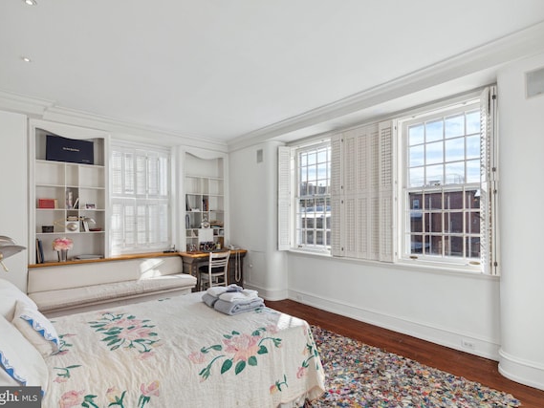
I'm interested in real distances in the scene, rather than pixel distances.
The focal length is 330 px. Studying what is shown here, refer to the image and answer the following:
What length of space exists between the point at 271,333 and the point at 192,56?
2386 millimetres

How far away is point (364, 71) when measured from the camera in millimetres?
3151

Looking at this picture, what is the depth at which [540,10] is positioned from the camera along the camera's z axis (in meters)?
2.21

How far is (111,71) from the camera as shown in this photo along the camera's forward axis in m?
3.19

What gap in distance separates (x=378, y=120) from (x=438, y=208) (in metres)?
1.31

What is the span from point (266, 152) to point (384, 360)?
11.5ft

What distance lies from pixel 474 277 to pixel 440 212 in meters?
0.77

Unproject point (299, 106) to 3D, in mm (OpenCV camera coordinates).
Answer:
(360, -1257, 4210)

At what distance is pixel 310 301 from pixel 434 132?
2962 mm

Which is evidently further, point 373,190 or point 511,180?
point 373,190

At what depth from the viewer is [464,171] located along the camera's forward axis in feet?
11.0

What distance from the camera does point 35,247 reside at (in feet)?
14.1

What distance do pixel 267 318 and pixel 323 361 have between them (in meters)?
0.94

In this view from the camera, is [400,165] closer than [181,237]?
Yes

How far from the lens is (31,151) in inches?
167

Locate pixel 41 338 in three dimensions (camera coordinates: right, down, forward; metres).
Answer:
(-1.31, 0.77, 1.90)

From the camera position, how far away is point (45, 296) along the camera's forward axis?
12.8 ft

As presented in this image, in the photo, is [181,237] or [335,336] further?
[181,237]

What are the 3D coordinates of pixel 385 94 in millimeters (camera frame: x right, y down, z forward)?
(1252, -1207, 3560)

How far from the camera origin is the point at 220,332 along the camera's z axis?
88.5 inches

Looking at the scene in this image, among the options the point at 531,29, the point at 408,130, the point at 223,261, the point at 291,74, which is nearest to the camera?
the point at 531,29

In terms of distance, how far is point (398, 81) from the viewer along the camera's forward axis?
3326 mm

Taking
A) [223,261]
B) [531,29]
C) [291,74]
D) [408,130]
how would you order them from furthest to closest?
[223,261], [408,130], [291,74], [531,29]
